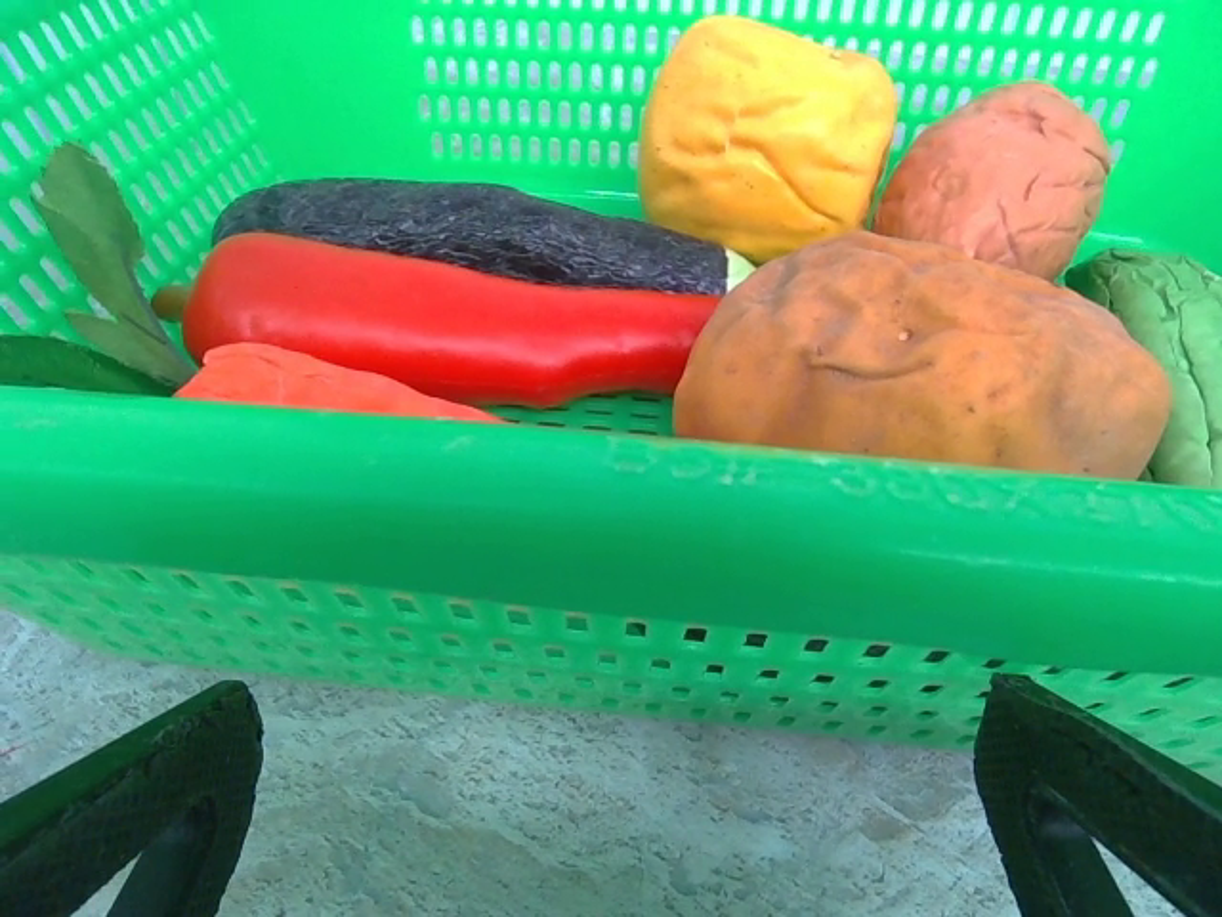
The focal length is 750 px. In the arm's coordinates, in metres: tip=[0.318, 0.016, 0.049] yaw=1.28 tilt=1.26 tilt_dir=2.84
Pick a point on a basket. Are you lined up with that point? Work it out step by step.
Basket: pixel (573, 516)
Spot straight below the gripper: (609, 843)
Gap right in the image ≈ -0.006 m
Gap up in the image ≈ 0.010 m
Image right, in the arm's axes = (cos(yaw), sin(yaw)) = (cos(1.28), sin(1.28)) = (0.287, 0.958)
Image up, in the arm's axes = (-sin(yaw), cos(yaw)) = (-0.958, 0.287)
Move = gap right × image right + gap up × image up = -0.006 × (0.287, 0.958) + 0.010 × (-0.958, 0.287) = (-0.011, -0.003) m
New position = tip + move = (0.318, 0.016) + (-0.011, -0.003) = (0.307, 0.013) m
Length of the move = √((-0.011)² + (-0.003)²) = 0.011 m
Lined up (within 0.02 m)? 0.011 < 0.02, so yes
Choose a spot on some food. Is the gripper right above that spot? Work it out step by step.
Food: pixel (478, 325)
Spot straight below the gripper: (609, 843)
Gap right in the image ≈ -0.032 m
Gap up in the image ≈ 0.105 m
Image right, in the arm's axes = (cos(yaw), sin(yaw)) = (cos(1.28), sin(1.28)) = (0.287, 0.958)
Image up, in the arm's axes = (-sin(yaw), cos(yaw)) = (-0.958, 0.287)
Move = gap right × image right + gap up × image up = -0.032 × (0.287, 0.958) + 0.105 × (-0.958, 0.287) = (-0.110, -0.001) m
New position = tip + move = (0.318, 0.016) + (-0.110, -0.001) = (0.208, 0.015) m
Length of the move = √((-0.110)² + (-0.001)²) = 0.110 m
Lined up (within 0.02 m)? 0.110 ≥ 0.02, so no
